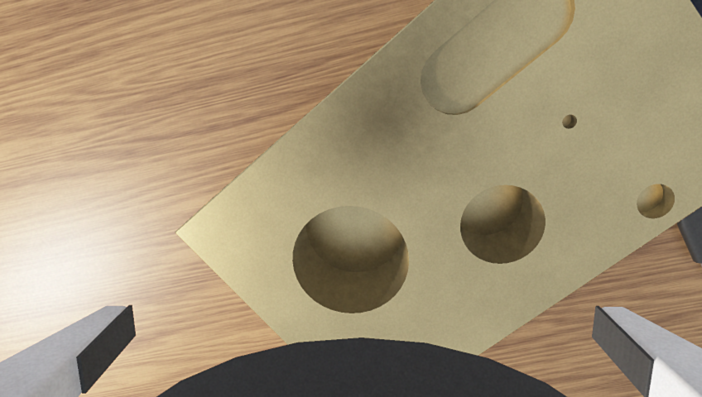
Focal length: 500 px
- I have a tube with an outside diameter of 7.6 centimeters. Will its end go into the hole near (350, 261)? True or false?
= False.
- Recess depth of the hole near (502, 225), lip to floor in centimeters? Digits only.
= 3.4
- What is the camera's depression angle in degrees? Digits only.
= 73
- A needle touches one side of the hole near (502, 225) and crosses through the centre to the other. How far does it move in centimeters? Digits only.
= 3.5
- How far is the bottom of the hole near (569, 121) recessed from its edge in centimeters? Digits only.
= 0.6
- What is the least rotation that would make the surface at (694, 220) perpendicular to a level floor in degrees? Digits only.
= 86
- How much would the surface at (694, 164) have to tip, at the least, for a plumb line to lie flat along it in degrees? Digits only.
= 90
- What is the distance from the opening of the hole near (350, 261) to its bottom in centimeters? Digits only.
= 4.3
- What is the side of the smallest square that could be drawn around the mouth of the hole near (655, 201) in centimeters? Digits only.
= 1.5
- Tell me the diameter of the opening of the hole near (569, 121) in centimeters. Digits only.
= 0.6
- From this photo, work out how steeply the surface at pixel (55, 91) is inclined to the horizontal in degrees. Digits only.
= 0
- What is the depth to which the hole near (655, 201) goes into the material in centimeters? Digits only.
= 0.9
